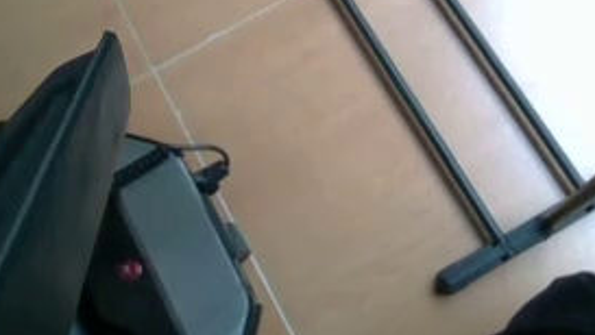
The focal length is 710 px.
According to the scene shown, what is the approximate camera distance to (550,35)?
1.198 meters

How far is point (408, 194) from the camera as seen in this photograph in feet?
3.827

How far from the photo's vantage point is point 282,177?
1.197 m

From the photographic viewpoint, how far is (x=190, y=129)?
1.231 metres

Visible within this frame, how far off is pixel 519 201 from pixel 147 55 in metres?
0.695

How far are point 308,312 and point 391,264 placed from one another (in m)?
0.152

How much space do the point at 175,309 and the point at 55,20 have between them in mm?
661

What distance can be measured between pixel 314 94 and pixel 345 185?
169 mm

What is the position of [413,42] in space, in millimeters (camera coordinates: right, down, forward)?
(206, -223, 1231)

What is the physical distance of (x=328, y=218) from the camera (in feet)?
3.851

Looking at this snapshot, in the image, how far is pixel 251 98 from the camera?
4.035 ft

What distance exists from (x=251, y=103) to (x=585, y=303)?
64.6cm

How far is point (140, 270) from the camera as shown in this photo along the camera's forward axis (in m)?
0.939

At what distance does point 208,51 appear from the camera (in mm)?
1256

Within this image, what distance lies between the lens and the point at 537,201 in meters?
1.147

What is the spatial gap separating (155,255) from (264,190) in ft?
0.971

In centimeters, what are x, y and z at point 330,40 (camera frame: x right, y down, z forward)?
(5.9, -22.6, 123.5)

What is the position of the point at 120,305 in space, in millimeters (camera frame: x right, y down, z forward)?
(-226, 177, 942)
